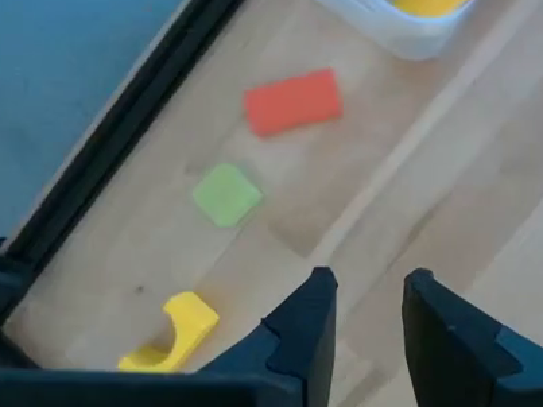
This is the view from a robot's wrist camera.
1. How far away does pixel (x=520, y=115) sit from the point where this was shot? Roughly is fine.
~0.26m
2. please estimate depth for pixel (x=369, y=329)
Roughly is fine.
~0.28m
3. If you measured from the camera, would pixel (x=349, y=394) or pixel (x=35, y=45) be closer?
pixel (x=349, y=394)
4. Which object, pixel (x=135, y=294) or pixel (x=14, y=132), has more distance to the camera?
pixel (x=14, y=132)
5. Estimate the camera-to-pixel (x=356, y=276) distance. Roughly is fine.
~0.28m
